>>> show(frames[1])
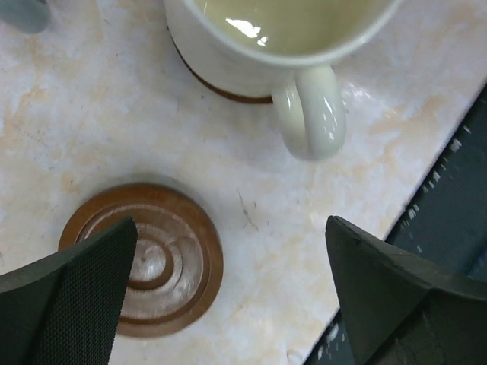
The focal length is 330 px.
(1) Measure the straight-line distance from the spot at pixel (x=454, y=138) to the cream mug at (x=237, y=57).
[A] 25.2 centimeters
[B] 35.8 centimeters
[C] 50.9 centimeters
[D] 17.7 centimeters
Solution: D
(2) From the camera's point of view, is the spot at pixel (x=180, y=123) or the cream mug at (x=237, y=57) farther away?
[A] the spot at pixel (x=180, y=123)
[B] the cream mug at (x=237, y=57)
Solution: A
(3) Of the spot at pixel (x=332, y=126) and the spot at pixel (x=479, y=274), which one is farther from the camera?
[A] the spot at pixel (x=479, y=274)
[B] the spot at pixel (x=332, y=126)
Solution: A
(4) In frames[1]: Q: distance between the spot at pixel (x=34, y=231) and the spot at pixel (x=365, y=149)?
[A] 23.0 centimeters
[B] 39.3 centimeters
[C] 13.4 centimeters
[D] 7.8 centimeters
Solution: A
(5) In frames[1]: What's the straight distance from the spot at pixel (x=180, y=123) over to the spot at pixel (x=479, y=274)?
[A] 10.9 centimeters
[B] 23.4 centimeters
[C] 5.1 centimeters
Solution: B
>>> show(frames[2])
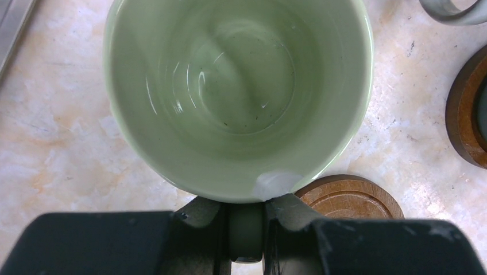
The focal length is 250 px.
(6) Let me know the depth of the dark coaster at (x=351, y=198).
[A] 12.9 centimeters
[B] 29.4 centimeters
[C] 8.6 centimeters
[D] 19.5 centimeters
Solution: D
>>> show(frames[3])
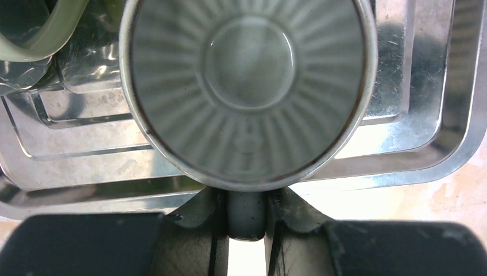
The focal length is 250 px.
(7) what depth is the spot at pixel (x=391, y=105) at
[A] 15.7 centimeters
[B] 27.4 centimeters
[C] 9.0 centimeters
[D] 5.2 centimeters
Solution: A
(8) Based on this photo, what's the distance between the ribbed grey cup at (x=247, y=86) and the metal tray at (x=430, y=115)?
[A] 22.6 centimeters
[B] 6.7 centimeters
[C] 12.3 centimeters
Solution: C
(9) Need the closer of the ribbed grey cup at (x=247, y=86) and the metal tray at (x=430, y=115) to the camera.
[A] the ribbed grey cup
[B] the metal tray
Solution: A
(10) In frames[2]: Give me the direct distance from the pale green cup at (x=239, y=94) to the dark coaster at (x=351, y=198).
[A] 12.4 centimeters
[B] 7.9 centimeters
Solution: A
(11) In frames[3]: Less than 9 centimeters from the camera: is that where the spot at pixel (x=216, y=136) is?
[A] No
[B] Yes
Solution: A
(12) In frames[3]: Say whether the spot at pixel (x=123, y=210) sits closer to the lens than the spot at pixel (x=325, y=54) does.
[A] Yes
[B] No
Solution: B
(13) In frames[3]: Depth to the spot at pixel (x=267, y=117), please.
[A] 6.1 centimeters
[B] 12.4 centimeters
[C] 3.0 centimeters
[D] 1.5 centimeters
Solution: B
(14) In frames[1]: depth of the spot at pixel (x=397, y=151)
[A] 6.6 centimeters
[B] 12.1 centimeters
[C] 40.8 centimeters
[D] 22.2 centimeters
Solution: D
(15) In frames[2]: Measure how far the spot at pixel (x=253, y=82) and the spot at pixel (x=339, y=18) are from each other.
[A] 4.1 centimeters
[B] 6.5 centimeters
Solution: B
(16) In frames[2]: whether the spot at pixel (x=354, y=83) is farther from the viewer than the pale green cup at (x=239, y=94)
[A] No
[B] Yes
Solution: A
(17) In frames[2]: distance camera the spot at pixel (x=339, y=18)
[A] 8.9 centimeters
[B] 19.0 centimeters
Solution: A
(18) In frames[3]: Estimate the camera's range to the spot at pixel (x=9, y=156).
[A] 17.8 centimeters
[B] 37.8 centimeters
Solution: A
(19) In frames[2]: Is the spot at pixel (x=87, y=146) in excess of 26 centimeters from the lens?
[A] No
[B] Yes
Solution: A
